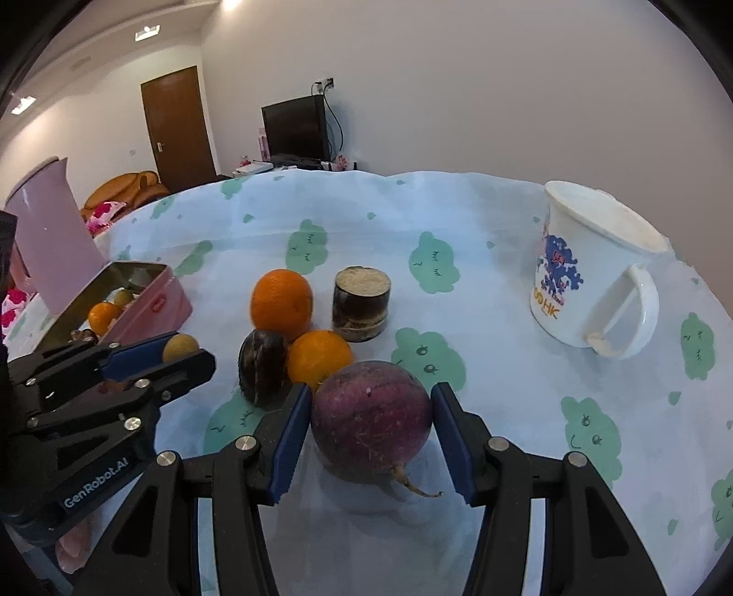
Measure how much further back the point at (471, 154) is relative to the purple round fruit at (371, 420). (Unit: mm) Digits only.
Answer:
912
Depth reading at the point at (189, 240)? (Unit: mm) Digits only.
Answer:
290
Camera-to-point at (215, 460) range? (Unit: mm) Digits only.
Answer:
64
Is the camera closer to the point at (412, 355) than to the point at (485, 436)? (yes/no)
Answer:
No
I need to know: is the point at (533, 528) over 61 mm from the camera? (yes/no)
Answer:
Yes
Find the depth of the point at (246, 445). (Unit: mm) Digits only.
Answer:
73
